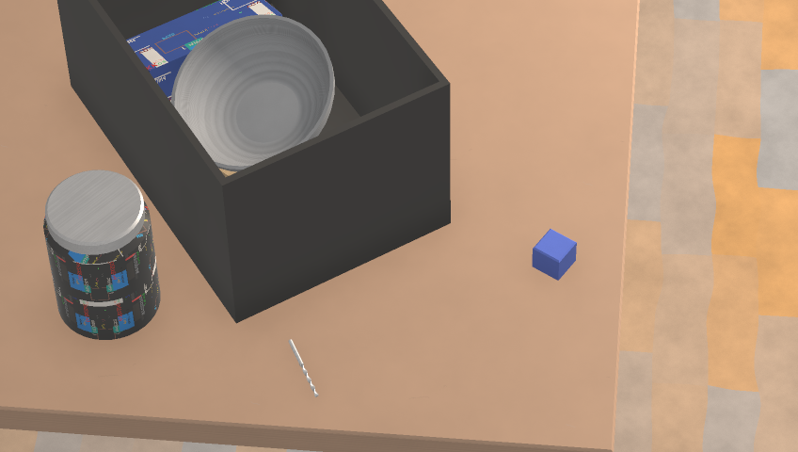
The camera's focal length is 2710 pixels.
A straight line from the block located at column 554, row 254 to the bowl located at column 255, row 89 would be 0.28 m long.
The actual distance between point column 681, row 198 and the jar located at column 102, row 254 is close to 1.37 m.
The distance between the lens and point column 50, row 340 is 2.16 m.
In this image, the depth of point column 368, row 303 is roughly 2.18 m.
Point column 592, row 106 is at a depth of 2.31 m.
